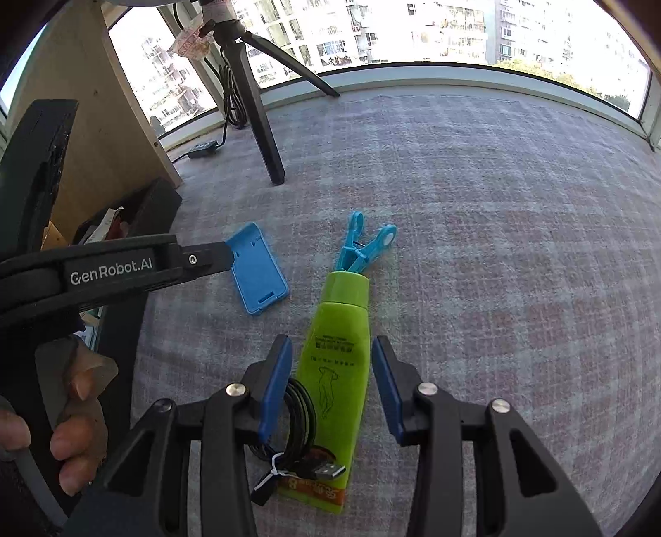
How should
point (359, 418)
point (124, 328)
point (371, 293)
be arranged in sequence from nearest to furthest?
1. point (359, 418)
2. point (371, 293)
3. point (124, 328)

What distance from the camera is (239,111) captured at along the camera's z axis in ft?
0.925

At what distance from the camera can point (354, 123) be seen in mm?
254

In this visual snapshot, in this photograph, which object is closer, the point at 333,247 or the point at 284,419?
the point at 284,419

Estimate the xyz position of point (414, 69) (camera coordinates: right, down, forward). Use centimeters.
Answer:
(12.0, -29.6, 26.0)

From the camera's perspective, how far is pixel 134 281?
6.5 cm

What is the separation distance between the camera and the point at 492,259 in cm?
15.3

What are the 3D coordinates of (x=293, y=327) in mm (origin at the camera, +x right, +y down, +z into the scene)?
(-25, 36, 170)

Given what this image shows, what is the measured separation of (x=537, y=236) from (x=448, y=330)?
4.32 inches

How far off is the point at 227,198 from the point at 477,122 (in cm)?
29.5

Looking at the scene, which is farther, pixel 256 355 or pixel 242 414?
pixel 256 355

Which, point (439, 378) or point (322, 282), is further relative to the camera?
point (322, 282)

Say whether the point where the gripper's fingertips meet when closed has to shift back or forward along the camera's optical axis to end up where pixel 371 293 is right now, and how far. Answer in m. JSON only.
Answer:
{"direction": "forward", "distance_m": 0.037}

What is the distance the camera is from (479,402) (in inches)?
4.70

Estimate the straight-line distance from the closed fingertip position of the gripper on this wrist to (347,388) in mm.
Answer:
28

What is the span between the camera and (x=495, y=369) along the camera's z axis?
0.409 ft

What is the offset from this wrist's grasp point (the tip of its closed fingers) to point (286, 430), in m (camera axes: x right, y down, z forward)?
(-0.029, 0.062, 0.010)

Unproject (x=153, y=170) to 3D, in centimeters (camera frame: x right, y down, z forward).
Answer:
(-24.7, -14.6, 26.8)

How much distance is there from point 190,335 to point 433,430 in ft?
0.650

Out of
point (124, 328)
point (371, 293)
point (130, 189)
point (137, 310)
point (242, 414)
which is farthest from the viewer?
point (130, 189)

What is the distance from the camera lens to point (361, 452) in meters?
0.125

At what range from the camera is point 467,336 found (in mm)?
138

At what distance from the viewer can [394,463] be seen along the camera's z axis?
11.7cm

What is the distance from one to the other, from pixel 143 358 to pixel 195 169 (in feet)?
0.858

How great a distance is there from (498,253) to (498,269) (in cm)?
1.3

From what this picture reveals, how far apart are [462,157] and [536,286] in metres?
0.136

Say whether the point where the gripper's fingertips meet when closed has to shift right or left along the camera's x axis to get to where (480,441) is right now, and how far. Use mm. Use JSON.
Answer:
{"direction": "right", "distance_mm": 48}
